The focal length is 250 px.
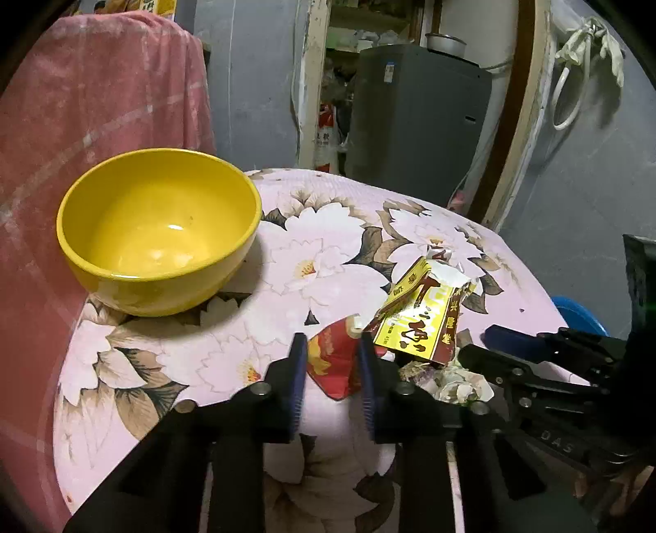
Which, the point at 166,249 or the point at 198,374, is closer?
the point at 198,374

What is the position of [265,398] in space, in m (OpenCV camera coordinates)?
(-0.021, 0.040, 0.073)

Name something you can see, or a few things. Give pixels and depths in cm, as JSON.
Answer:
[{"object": "red wrapper", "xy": [334, 365], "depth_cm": 12.8}]

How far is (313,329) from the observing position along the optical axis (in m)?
0.159

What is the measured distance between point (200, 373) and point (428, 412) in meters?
0.114

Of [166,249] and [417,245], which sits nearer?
[166,249]

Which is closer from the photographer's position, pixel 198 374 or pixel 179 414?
pixel 179 414

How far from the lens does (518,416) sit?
0.080 metres

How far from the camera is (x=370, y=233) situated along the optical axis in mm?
211

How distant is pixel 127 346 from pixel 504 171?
3.370ft

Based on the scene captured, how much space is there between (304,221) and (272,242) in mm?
35

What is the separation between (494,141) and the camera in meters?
0.687

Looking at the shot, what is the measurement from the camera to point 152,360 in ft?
0.364

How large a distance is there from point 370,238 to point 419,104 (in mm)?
926

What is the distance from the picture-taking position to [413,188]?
1.079m

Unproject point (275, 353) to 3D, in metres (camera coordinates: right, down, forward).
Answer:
(-0.032, 0.045, 0.141)

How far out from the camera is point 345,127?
132.3 cm

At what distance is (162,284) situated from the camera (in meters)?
0.094
